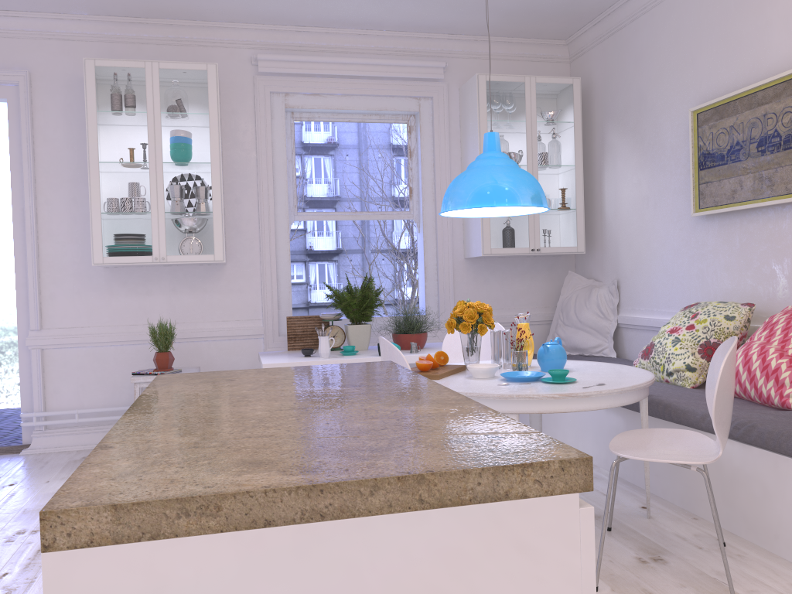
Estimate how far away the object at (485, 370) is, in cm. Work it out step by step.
Opposite edges: (467, 369), (499, 369)
Physical size ≈ 14.5 cm
Size in pixels = 499 − 467 = 32 px
Focal length ≈ 690 px
Depth = focal length × physical size ÷ size in pixels = 690 × 14.5 ÷ 32 = 312.7 cm
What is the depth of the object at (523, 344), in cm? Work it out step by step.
Opposite edges: (522, 313), (526, 370)
Physical size ≈ 27.9 cm
Size in pixels = √((526 − 522)² + (370 − 313)²) = 57 px
Depth = focal length × physical size ÷ size in pixels = 690 × 27.9 ÷ 57 = 337.7 cm
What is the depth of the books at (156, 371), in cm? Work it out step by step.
Opposite edges: (131, 372), (181, 372)
Physical size ≈ 32.4 cm
Size in pixels = 181 − 131 = 50 px
Depth = focal length × physical size ÷ size in pixels = 690 × 32.4 ÷ 50 = 447.1 cm
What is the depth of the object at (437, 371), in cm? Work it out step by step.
Opposite edges: (411, 368), (465, 369)
Physical size ≈ 26.0 cm
Size in pixels = √((465 − 411)² + (369 − 368)²) = 54 px
Depth = focal length × physical size ÷ size in pixels = 690 × 26.0 ÷ 54 = 332.2 cm
